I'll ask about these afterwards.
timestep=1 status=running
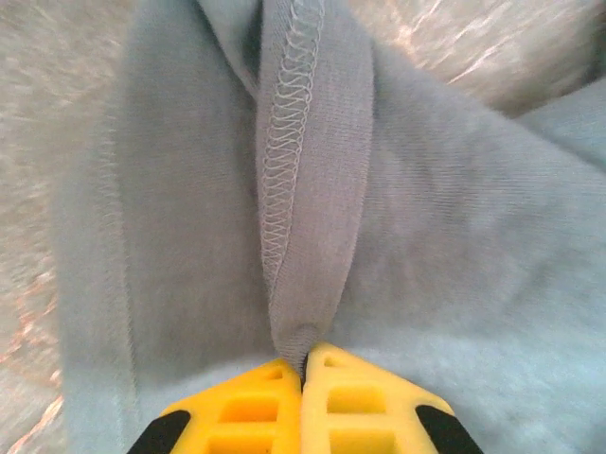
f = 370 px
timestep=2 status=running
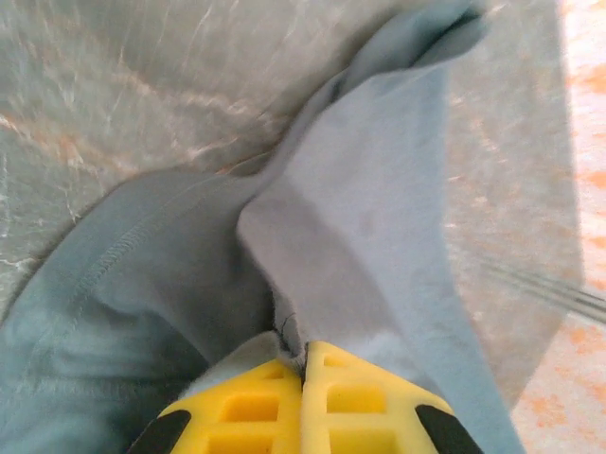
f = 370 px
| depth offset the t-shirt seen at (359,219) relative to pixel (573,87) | -12.6 cm. |
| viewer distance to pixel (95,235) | 13.2 cm. |
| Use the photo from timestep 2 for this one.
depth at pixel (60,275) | 12.9 cm. |
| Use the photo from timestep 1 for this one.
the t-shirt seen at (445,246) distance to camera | 9.4 cm. |
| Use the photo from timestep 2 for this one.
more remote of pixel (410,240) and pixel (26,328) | Pixel (410,240). |
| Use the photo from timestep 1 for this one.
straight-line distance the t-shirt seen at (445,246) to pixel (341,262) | 2.7 cm. |
